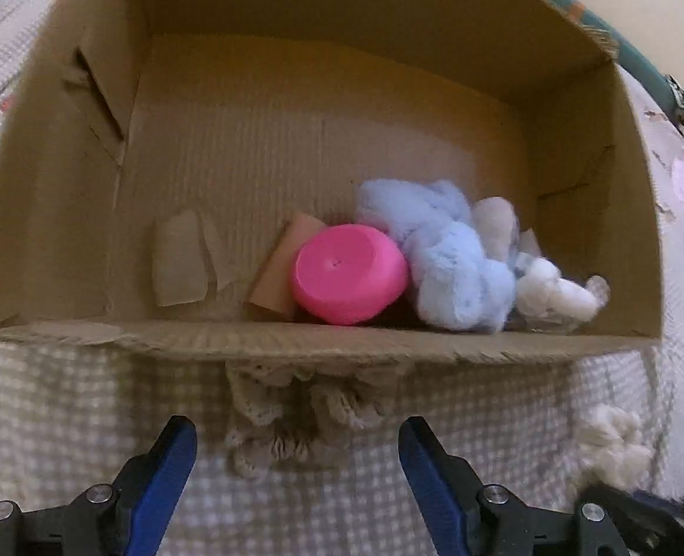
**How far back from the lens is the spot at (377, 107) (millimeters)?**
205 mm

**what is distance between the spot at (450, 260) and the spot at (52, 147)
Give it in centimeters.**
14.3 cm

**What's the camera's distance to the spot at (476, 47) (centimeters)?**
19.0 cm

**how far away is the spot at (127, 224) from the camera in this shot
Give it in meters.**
0.151 m

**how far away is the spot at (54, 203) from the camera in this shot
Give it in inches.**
3.5 in

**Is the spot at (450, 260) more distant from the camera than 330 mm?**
Nope

